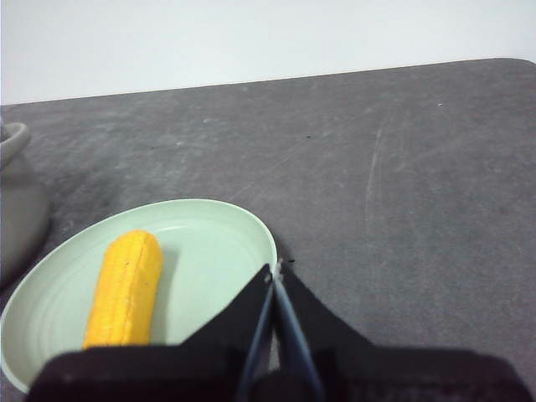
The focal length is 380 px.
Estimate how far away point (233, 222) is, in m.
0.341
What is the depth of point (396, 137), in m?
0.479
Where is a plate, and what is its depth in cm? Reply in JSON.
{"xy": [216, 244], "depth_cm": 33.3}
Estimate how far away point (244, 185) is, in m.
0.428
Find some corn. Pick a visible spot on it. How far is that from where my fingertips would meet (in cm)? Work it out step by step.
Where the fingertips would meet: at (274, 272), depth: about 13.4 cm
Corn: at (123, 301), depth: about 24.7 cm
Forward = object depth - fingertip depth = 24.7 - 13.4 = 11.3 cm
Right of the fingertips: about -9.8 cm
Down from the fingertips: about 4.0 cm
Straight-line distance = sqrt(forward^2 + right^2 + down^2) = sqrt(11.3^2 + (-9.8)^2 + 4.0^2) = 15.5 cm
